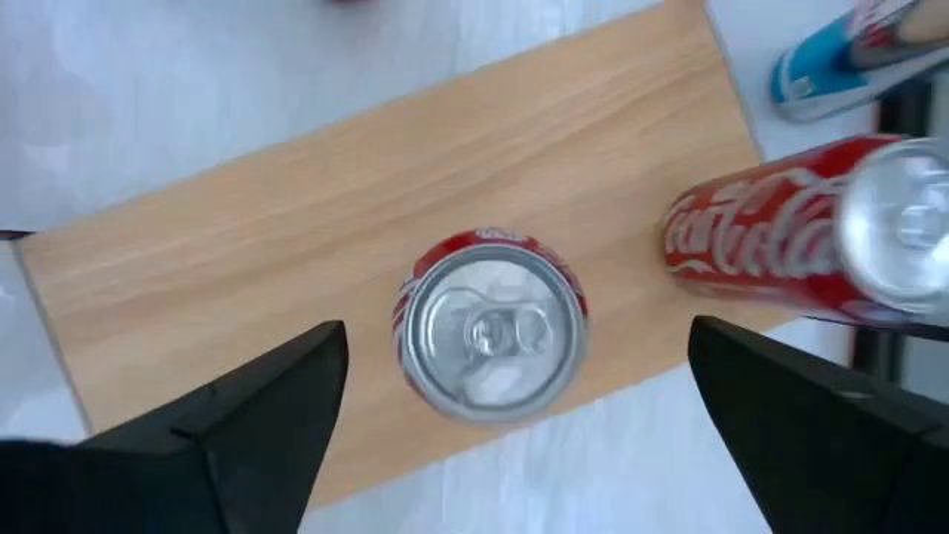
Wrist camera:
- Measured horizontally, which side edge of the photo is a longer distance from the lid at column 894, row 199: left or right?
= left
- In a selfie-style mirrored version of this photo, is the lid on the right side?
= no
